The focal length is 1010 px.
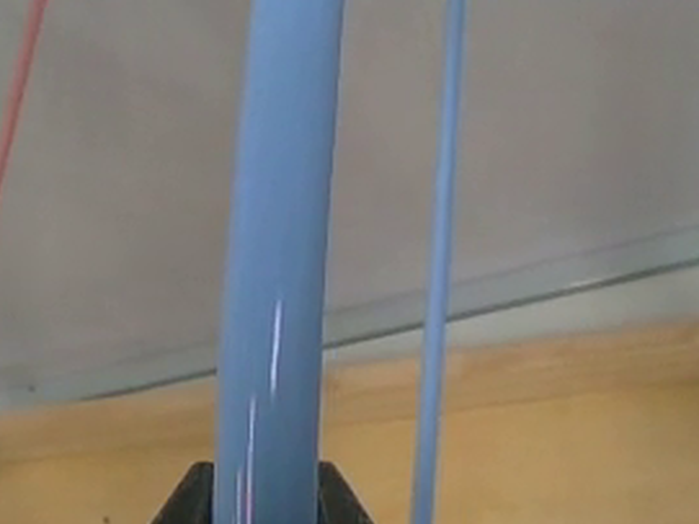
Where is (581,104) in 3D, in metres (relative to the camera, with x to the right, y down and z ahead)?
(0.122, -0.082, 0.549)

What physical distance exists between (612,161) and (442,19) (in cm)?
16.1

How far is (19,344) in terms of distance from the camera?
66.1cm

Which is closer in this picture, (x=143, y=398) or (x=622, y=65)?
(x=622, y=65)

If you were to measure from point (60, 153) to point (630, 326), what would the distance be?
322 millimetres

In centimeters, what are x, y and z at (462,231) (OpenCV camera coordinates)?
(6.9, -1.8, 62.7)

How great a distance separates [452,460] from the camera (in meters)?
0.597

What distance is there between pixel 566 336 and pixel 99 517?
0.306 metres

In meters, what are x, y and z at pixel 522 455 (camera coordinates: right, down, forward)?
(0.101, 0.113, 0.590)

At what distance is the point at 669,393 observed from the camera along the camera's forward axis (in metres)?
0.592

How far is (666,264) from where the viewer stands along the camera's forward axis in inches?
25.46

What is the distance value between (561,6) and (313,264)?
1.367ft

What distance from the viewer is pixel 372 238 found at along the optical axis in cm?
61.9

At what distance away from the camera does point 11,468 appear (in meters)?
0.649

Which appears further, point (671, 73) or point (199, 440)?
point (199, 440)

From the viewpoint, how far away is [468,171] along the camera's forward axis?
1.907 ft

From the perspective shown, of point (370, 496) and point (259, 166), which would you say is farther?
point (370, 496)

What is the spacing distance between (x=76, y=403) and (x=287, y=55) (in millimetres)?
542

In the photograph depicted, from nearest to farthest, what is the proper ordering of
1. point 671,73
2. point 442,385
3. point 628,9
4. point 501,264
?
point 628,9 → point 671,73 → point 442,385 → point 501,264

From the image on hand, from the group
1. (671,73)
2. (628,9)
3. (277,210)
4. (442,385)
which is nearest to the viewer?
(277,210)

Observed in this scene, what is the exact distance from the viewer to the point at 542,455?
0.588m

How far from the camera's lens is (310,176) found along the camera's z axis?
0.106 meters

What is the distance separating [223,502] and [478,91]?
0.450m
